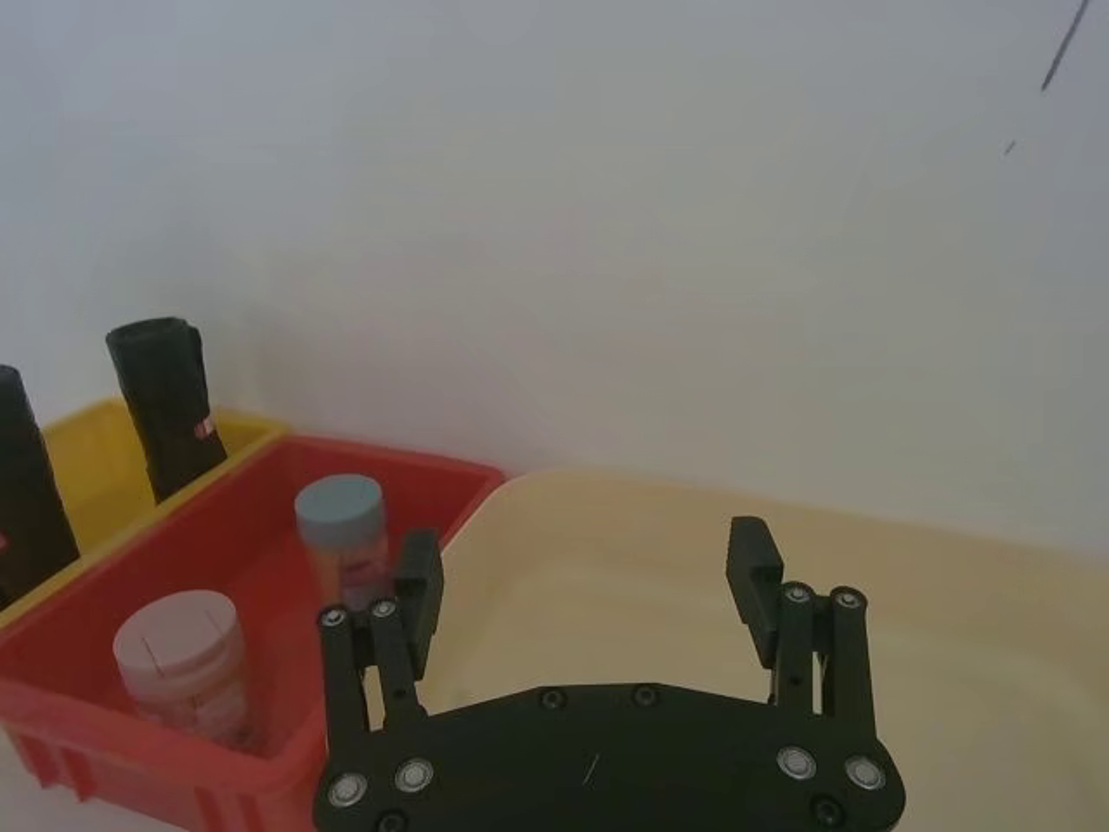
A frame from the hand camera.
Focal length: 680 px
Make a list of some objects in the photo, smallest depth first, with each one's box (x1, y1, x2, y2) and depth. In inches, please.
- red plastic bin: [0, 437, 504, 832], 10.9 in
- white lid jar: [113, 591, 251, 747], 11.3 in
- beige plastic tray: [421, 470, 1109, 832], 14.8 in
- white lid jar: [295, 473, 392, 610], 14.9 in
- black cylindrical object: [0, 366, 78, 608], 14.9 in
- black cylindrical object: [106, 317, 227, 501], 16.4 in
- yellow plastic bin: [0, 399, 286, 629], 21.1 in

